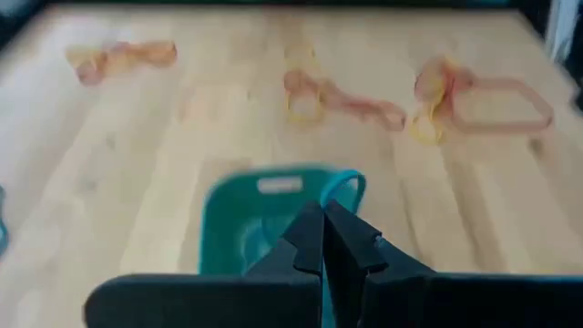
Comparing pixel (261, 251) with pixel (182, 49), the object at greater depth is pixel (182, 49).
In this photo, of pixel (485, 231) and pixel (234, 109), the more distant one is pixel (234, 109).
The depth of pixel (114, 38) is 40.7 centimetres.
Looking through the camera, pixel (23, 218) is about 25.3 centimetres away.
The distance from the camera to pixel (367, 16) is 43.6 centimetres.
